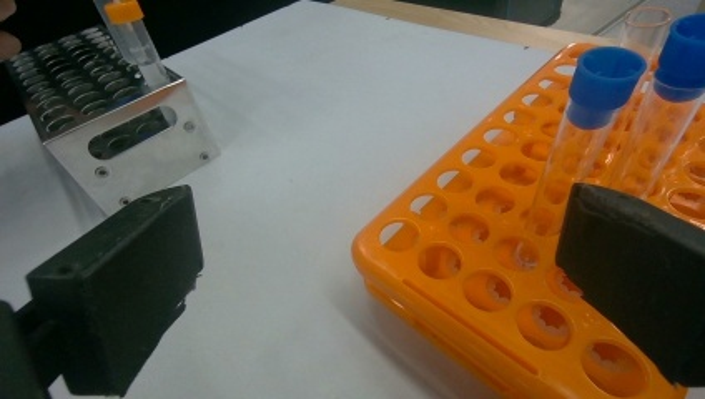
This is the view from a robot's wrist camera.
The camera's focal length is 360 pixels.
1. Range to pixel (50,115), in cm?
around 25.8 cm
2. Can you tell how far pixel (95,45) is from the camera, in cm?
around 35.7 cm
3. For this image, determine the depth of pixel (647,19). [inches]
around 5.5 in
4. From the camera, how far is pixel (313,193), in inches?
around 10.6 in
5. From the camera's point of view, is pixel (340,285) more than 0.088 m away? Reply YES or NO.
YES
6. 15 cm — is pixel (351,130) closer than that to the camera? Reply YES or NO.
NO
